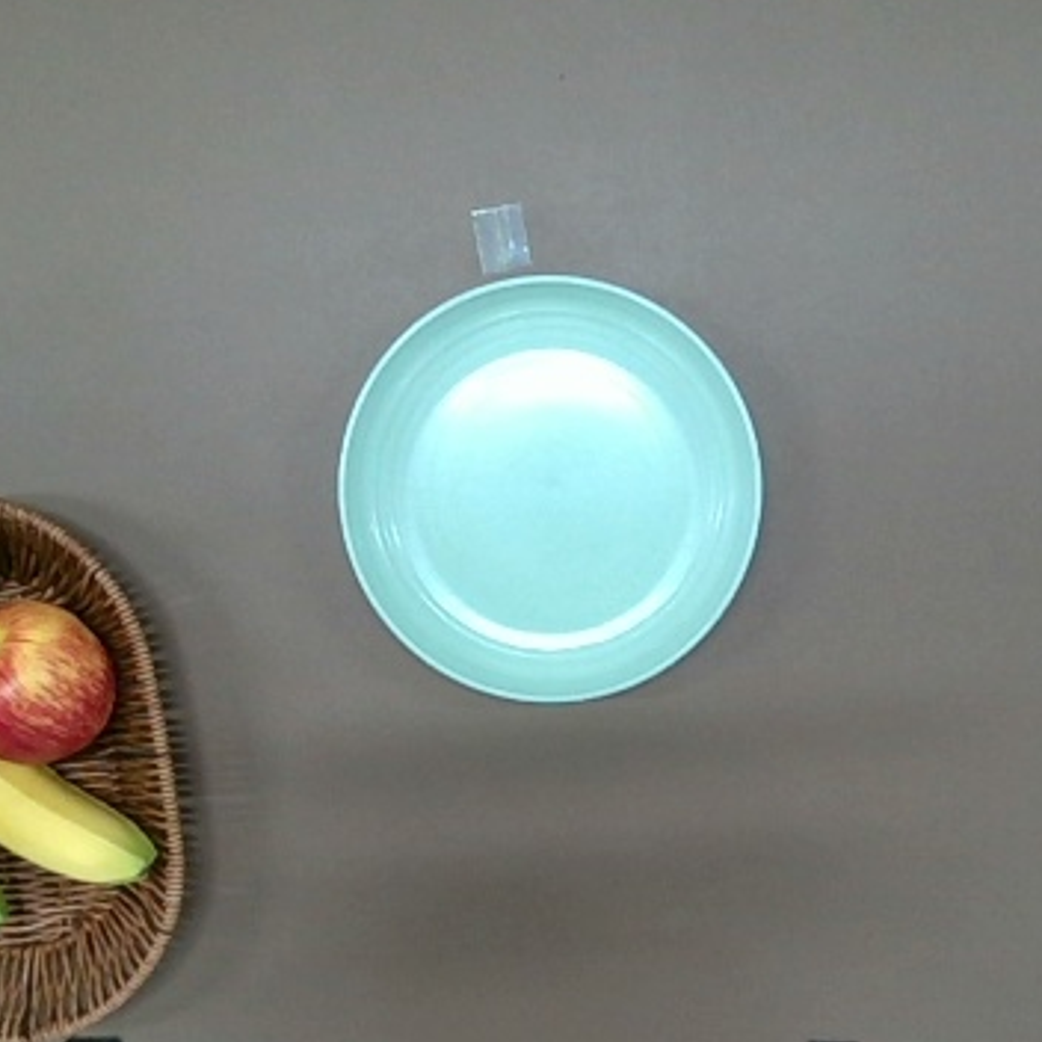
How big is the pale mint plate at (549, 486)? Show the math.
Real span ≈ 19.7 cm
Edges: (549, 276), (549, 700)
Apparent span = 700 - 276 = 424 px
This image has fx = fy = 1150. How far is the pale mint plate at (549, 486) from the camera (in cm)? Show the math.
Distance = focal length × real span / apparent span = 1150 × 19.7 / 424 = 53.4 cm
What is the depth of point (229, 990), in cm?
60.2
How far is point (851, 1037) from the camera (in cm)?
59.3
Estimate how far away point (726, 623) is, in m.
0.564
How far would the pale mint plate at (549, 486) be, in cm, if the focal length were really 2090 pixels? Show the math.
Distance = focal length × real span / apparent span = 2090 × 19.7 / 424 = 97.1 cm
